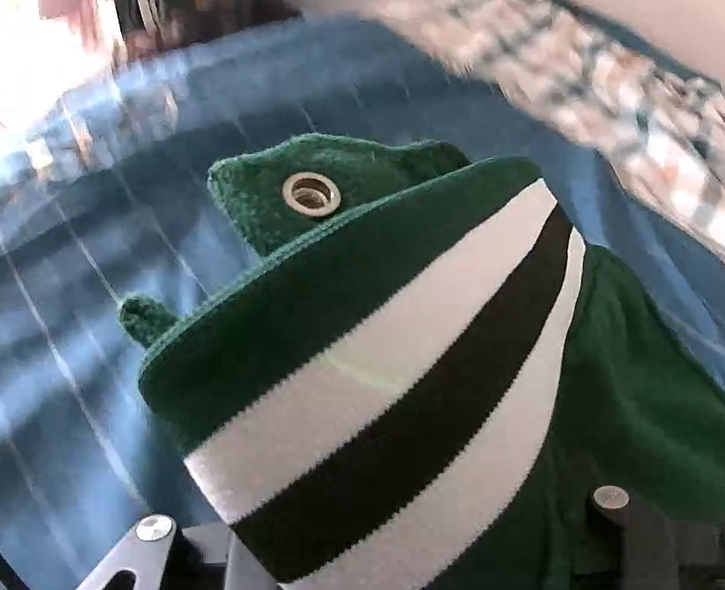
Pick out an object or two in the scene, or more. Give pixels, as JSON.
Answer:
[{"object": "garment", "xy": [637, 376]}, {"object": "white-black-white striped band", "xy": [400, 399]}]

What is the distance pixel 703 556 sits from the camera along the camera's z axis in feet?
0.165

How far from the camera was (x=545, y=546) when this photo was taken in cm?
6.1

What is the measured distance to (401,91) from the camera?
1.709ft

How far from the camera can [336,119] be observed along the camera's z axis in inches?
18.36

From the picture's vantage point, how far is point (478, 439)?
0.207 feet

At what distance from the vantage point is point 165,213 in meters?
0.379

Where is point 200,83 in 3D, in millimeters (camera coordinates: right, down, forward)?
(-195, -237, 478)

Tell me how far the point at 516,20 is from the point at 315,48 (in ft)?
1.360

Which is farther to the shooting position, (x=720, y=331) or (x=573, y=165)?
(x=573, y=165)

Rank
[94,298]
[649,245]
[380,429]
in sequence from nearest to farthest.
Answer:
[380,429] < [94,298] < [649,245]

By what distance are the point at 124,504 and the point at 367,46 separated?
590mm

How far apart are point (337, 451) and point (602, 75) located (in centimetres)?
79.0

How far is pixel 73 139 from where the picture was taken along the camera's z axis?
0.408m

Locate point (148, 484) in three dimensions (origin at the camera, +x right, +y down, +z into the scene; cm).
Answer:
(-13.6, 11.5, 25.2)

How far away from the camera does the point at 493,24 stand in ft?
2.270

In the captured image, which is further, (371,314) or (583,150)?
(583,150)

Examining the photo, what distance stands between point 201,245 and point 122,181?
0.113 meters
